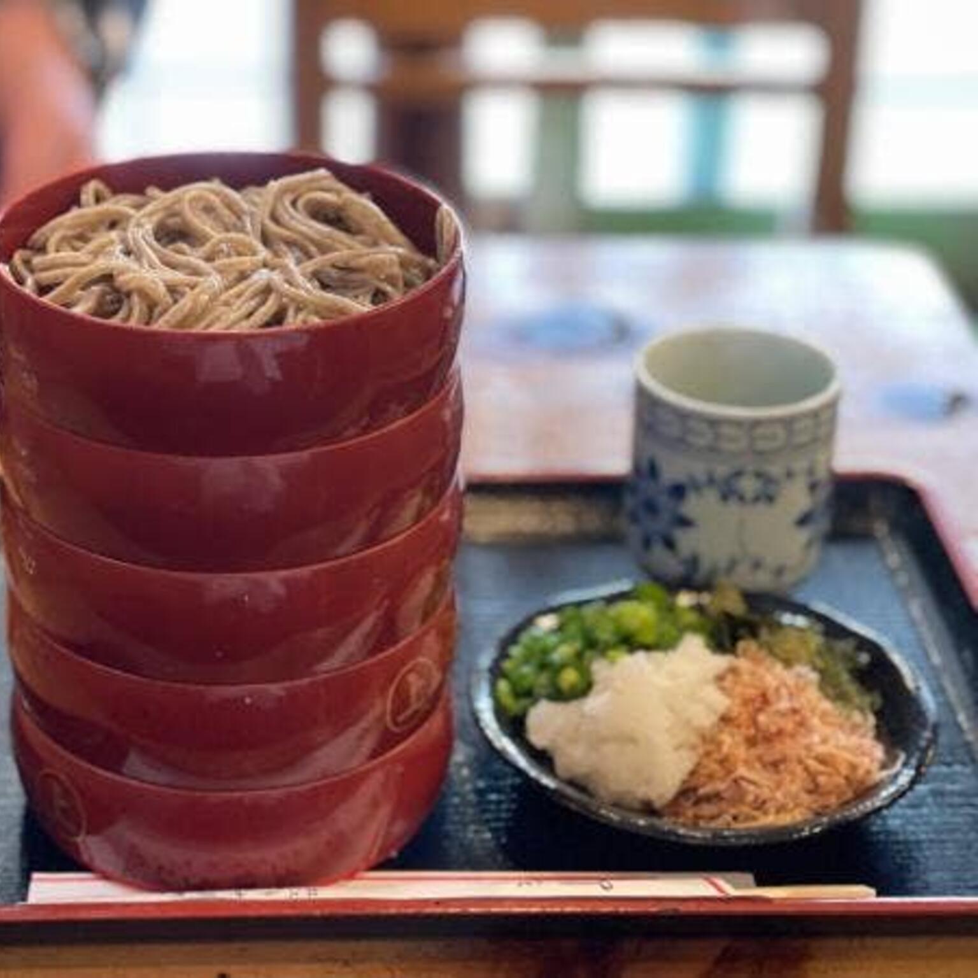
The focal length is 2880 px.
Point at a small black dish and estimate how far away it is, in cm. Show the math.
Pixel: (878, 675)
Opposite edges: (482, 730), (936, 726)
Apparent size = √((936 - 482)² + (730 - 726)²) = 454 px
Physical size ≈ 13.2 cm
Distance from the camera = focal length · physical size / apparent size = 2880 · 13.2 / 454 = 83.7 cm
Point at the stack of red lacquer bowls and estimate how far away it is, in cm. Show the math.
Pixel: (227, 561)
Opposite edges: (211, 159), (242, 884)
Apparent size = √((242 - 211)² + (884 - 159)²) = 726 px
Physical size ≈ 19.4 cm
Distance from the camera = focal length · physical size / apparent size = 2880 · 19.4 / 726 = 77.0 cm
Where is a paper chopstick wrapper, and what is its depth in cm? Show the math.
Pixel: (445, 889)
Opposite edges: (28, 889), (868, 889)
Apparent size = 868 - 28 = 840 px
Physical size ≈ 23.3 cm
Distance from the camera = focal length · physical size / apparent size = 2880 · 23.3 / 840 = 79.9 cm
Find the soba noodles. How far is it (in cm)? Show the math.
Pixel: (225, 256)
Opposite edges: (9, 263), (451, 248)
Apparent size = √((451 - 9)² + (263 - 248)²) = 442 px
Physical size ≈ 11.9 cm
Distance from the camera = focal length · physical size / apparent size = 2880 · 11.9 / 442 = 77.5 cm
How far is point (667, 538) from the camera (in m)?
0.916
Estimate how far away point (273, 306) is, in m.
0.751
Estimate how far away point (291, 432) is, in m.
0.740
